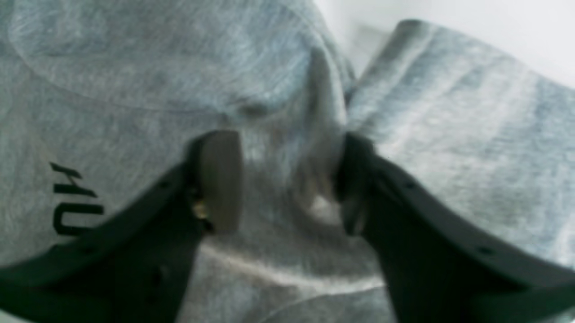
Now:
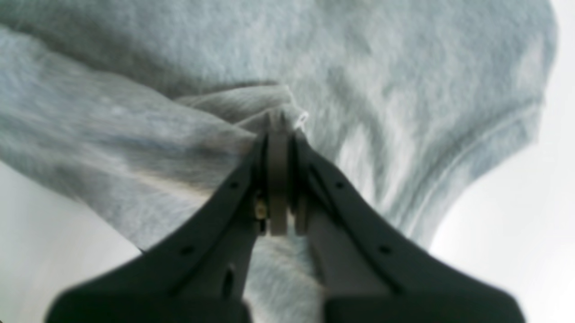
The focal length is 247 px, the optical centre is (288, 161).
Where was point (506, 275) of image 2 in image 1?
out of view
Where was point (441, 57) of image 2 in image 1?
out of view
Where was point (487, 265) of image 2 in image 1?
out of view
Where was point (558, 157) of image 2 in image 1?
out of view
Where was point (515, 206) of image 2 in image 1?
out of view
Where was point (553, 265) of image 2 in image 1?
out of view
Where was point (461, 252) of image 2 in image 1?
out of view
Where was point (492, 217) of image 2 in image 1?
out of view
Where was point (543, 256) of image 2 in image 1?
out of view
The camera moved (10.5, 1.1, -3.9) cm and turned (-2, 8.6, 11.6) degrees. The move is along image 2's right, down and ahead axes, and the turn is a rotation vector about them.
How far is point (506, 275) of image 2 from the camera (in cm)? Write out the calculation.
In image 1: out of view, so can't triangulate
Estimated depth ≈ 18.6 cm
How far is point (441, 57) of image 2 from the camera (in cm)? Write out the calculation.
In image 1: out of view, so can't triangulate
Estimated depth ≈ 15.2 cm
